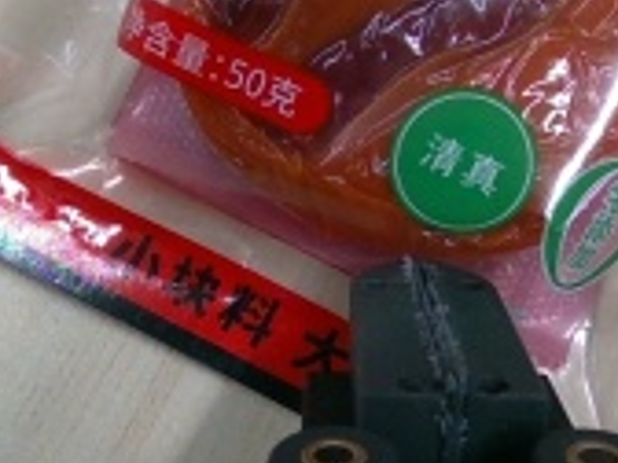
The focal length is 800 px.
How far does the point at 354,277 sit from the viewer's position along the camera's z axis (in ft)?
0.323

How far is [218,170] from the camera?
101 millimetres

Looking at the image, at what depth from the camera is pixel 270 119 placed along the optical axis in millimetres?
94

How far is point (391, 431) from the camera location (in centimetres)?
7.2

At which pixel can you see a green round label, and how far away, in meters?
(461, 159), 0.087 meters

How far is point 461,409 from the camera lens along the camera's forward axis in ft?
0.234

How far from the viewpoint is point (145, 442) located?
107 millimetres

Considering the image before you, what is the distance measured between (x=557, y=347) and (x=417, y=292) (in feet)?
0.095

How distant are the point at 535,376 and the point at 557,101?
0.102 ft

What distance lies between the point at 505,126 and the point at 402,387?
3.2 centimetres

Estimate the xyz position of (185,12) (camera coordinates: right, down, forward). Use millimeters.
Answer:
(-15, -26, 98)

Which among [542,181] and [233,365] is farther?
[233,365]

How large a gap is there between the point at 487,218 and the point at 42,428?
0.065 metres

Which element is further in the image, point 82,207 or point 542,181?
point 82,207

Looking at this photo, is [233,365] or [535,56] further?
[233,365]

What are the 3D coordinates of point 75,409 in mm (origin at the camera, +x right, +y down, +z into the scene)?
(-32, 24, 108)

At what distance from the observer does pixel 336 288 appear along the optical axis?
3.95 inches

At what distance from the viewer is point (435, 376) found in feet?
0.243
